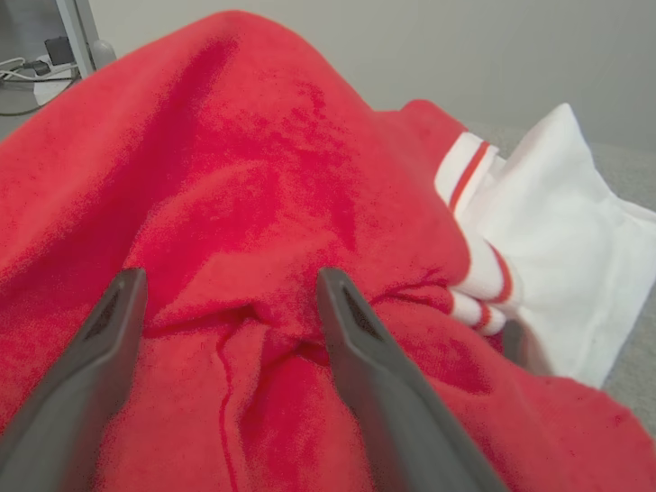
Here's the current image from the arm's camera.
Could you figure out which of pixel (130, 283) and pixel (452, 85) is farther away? pixel (452, 85)
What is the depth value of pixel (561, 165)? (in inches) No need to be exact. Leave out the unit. 8
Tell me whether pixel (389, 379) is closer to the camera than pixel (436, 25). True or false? True.
